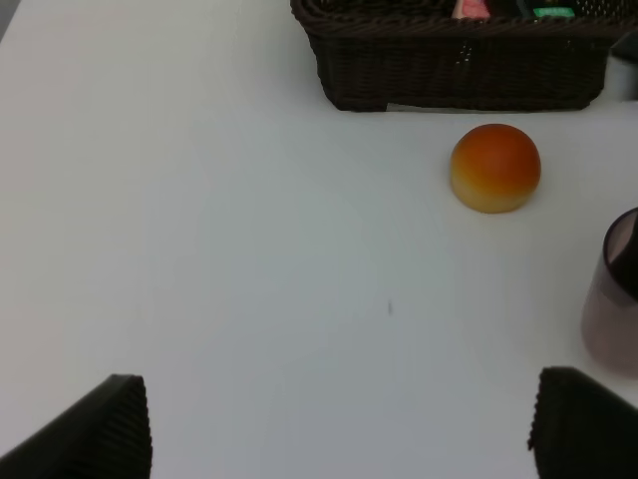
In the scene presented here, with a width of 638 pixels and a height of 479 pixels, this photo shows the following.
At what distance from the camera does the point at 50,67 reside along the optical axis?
1.828 ft

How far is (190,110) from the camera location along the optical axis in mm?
528

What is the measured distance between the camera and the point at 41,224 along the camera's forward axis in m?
0.454

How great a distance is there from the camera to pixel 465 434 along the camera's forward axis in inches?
14.39

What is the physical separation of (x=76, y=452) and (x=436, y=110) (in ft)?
1.562

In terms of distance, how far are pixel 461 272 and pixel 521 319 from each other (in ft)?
0.170

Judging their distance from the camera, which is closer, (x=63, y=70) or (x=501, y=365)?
(x=501, y=365)

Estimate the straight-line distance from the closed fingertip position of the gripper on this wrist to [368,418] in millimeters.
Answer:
259

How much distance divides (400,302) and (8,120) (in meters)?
0.366

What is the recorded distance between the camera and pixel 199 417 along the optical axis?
0.369 metres

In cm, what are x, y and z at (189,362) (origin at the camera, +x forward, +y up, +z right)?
(39.0, -7.7, -8.6)

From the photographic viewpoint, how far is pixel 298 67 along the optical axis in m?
0.563

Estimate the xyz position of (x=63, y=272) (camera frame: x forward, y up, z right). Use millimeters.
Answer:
(429, -21, -184)

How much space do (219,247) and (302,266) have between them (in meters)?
0.063

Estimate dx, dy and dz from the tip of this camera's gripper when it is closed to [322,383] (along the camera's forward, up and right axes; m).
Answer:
(0.259, -0.059, -0.004)

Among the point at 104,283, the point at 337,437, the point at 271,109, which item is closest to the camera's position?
the point at 337,437

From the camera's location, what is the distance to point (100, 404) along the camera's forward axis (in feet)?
0.340

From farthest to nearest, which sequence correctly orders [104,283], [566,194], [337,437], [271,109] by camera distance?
[271,109]
[566,194]
[104,283]
[337,437]

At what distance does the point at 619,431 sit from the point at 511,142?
1.232 feet

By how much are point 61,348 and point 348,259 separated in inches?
7.90

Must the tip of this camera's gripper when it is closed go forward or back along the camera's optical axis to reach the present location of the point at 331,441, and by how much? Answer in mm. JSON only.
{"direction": "forward", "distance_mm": 238}

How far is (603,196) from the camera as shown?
47.5cm

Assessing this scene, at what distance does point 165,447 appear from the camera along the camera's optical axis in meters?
0.358

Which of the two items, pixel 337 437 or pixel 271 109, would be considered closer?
pixel 337 437

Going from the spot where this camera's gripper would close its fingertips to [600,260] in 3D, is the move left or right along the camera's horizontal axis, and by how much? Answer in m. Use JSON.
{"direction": "right", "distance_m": 0.147}

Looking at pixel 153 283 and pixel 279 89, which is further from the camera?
pixel 279 89

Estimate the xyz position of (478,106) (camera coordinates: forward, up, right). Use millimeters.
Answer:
(516, 116, 131)
